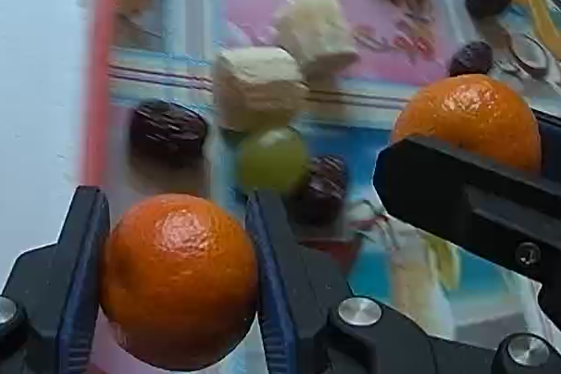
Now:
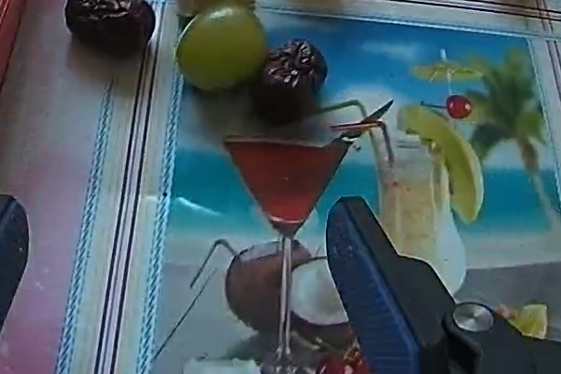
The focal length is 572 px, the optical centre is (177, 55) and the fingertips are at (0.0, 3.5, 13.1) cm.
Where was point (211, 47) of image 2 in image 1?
[270, 167]
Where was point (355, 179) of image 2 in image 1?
[371, 265]
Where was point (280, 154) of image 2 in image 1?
[318, 250]
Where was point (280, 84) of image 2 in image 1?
[327, 197]
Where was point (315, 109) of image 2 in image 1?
[341, 210]
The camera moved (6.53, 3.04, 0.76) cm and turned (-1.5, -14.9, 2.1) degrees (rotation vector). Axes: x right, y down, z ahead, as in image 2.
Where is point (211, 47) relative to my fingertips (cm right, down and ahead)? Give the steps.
Same point in image 1: (270, 167)
Lens distortion: small
With the camera's turn undone = (270, 167) rotated by (1.5, 14.9, -2.1) degrees = (437, 153)
Parallax in x = 437 - 211 = 226 px
Pixels from centre = 437 - 177 = 260 px
Depth = (focal length × move right - pixels from centre × move ahead) / parallax = (572 × 6.53 - 260 × 0.76) / 226 = (3735.16 - 197.6) / 226 = 3537.56 / 226 = 15.7 cm
Right of the camera = (x - centre x) × depth / focal length = (211 - 177) × 15.7 / 572 = 0.9 cm
Down from the camera = (y - centre y) × depth / focal length = (47 - 55) × 15.7 / 572 = -0.2 cm
From the fingertips = (right, down, depth) - fingertips = (0.9, -0.2, 15.7) - (0.0, 3.5, 13.1) = (0.9, -3.7, 2.6) cm
Between the fingers? no
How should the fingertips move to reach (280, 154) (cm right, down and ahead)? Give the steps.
Same point in image 1: (318, 250)
Lens distortion: large, but it has little effect on this depth
With the camera's turn undone = (318, 250) rotated by (1.5, 14.9, -2.1) degrees = (496, 245)
Parallax in x = 496 - 280 = 216 px
Pixels from centre = 496 - 177 = 319 px
Depth = (focal length × move right - pixels from centre × move ahead) / parallax = (572 × 6.53 - 319 × 0.76) / 216 = (3735.16 - 242.44) / 216 = 3492.72 / 216 = 16.2 cm
Right of the camera = (x - centre x) × depth / focal length = (280 - 177) × 16.2 / 572 = 2.9 cm
Down from the camera = (y - centre y) × depth / focal length = (154 - 55) × 16.2 / 572 = 2.8 cm
From the fingertips = (right, down, depth) - fingertips = (2.9, 2.8, 16.2) - (0.0, 3.5, 13.1) = (2.9, -0.7, 3.1) cm
Between the fingers? no
